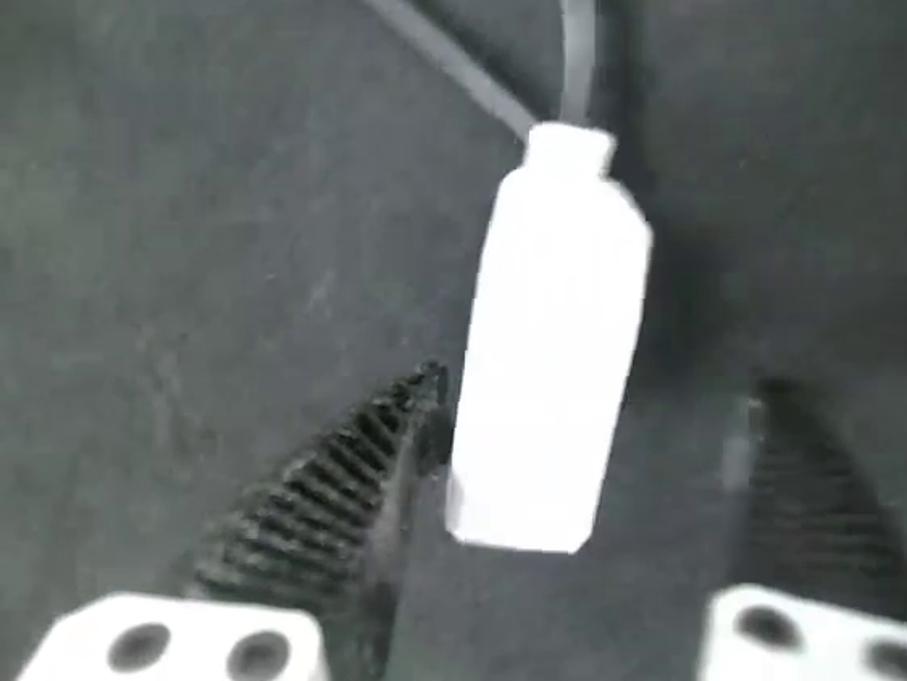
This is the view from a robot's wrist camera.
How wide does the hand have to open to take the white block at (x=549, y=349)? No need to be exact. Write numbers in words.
one inch

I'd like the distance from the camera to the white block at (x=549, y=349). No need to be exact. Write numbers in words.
four inches

